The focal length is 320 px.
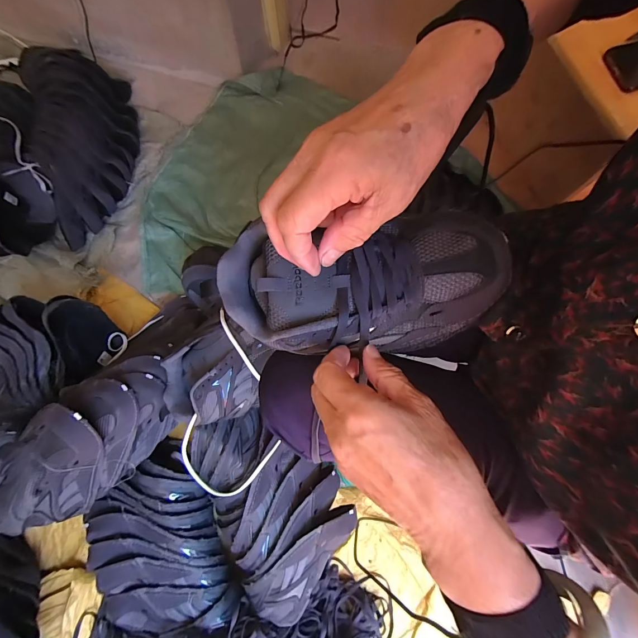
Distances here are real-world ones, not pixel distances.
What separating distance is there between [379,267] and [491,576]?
0.667 ft

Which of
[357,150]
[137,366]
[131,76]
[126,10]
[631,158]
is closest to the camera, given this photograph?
[357,150]

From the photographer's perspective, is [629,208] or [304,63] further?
[304,63]

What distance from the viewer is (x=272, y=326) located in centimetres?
26.4

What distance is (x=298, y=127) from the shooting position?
89.6 cm

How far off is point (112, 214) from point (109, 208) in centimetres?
2.8

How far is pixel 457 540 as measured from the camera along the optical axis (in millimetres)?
174

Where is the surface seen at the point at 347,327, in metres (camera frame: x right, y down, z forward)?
(0.023, 0.007, 0.258)

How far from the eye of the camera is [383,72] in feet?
3.520

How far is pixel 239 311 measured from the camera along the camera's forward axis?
28.9cm

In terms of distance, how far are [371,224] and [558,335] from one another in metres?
0.139

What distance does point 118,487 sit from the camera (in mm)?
577

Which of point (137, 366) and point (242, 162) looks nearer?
point (137, 366)

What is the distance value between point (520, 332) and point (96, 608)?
0.877 m

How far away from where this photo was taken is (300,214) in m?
0.183

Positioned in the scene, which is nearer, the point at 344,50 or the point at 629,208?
the point at 629,208

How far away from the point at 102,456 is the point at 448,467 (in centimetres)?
53.6

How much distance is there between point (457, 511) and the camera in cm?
17.7

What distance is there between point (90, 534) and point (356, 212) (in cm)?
68.8

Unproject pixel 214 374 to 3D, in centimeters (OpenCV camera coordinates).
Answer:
(-16.7, 8.8, 51.5)

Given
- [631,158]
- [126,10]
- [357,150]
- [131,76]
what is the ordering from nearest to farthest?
1. [357,150]
2. [631,158]
3. [126,10]
4. [131,76]

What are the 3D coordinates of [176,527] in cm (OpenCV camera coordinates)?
(-24.5, 35.8, 55.5)

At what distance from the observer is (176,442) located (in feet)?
2.316
